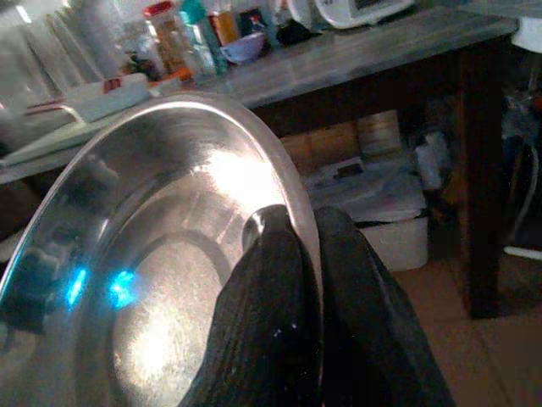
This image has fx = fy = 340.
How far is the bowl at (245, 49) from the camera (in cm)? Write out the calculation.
Real span ≈ 11.8 cm
Endpoints: (226, 57), (263, 42)
Span in pixels = √((263 - 226)² + (57 - 42)²) = 40 px
Depth = focal length · real span / span in pixels = 340 · 11.8 / 40 = 100.3 cm
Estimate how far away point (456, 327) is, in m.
0.869
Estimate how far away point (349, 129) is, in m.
1.064
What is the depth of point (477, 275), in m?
0.784
